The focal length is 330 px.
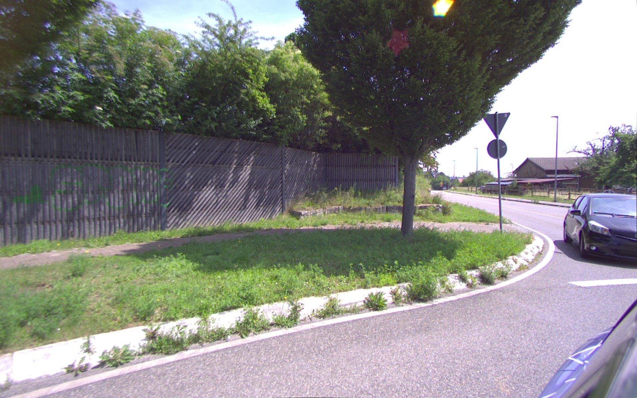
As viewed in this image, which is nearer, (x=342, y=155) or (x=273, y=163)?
(x=273, y=163)

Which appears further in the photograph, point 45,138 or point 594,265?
point 45,138

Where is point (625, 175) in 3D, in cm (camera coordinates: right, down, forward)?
(3196, -196, 3380)

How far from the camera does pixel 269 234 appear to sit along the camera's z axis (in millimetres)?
9081

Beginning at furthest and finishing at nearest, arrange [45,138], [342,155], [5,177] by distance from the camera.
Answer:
[342,155], [45,138], [5,177]

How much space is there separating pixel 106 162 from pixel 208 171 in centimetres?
302

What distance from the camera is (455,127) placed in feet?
26.8

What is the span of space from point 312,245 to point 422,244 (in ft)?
7.54

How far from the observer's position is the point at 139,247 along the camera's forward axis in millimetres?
7523

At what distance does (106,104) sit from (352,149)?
1135 cm

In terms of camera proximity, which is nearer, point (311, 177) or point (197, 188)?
point (197, 188)

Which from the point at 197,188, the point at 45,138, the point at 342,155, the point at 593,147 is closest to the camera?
the point at 45,138

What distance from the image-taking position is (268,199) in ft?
43.3

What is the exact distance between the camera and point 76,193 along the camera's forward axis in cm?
843

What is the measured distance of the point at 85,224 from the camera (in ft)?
28.1

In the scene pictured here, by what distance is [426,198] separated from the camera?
1653 centimetres

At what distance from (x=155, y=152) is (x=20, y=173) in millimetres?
3090

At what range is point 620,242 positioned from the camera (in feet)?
23.0

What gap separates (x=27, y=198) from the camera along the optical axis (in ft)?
25.4

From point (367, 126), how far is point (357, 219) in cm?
423

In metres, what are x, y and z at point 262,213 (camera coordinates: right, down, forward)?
(-2.01, 0.69, 12.94)

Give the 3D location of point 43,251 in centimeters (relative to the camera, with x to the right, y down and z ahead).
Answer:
(-590, 117, 717)

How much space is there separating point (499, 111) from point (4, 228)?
43.5ft
